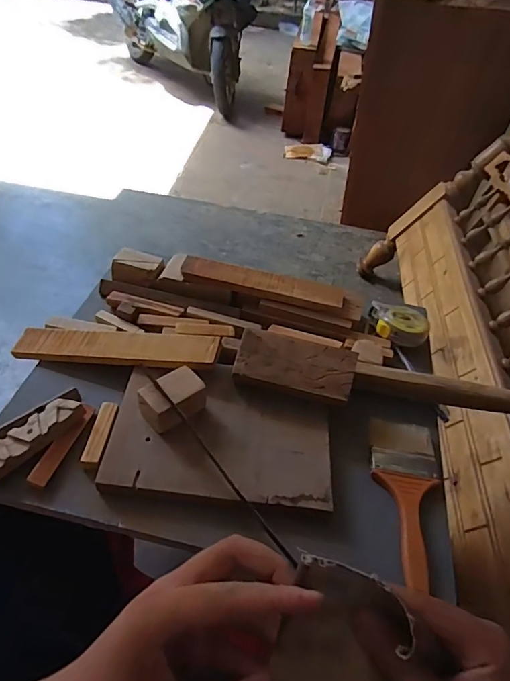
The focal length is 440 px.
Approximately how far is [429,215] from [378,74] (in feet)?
1.67

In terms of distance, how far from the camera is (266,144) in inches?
102.83

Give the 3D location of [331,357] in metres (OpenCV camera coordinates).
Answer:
(0.082, 0.018, 0.471)

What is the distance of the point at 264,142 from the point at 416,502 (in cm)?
255.1

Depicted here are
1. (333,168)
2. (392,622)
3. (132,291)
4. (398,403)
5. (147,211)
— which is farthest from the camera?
(333,168)

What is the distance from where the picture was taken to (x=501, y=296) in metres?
1.04

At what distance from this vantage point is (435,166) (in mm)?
1516

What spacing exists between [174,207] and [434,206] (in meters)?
0.96

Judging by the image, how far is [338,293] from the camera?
0.57 meters

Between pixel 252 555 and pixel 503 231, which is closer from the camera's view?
pixel 252 555

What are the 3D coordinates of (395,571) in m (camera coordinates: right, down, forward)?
(0.122, 0.200, 0.379)

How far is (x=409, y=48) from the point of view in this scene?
1329 millimetres

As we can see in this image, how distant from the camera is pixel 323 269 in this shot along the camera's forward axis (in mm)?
1546

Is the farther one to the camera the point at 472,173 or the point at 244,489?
the point at 472,173

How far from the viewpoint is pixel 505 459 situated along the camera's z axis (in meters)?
0.72

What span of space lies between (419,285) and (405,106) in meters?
0.66

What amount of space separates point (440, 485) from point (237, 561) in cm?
28.1

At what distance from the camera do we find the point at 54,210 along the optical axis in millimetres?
1663

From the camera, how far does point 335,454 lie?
0.45 meters

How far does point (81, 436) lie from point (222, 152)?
233.1 centimetres

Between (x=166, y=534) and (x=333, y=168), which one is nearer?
(x=166, y=534)

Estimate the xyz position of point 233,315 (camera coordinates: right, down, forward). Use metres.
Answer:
(-0.028, -0.033, 0.579)

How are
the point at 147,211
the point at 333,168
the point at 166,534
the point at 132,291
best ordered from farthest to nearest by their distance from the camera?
the point at 333,168 → the point at 147,211 → the point at 132,291 → the point at 166,534
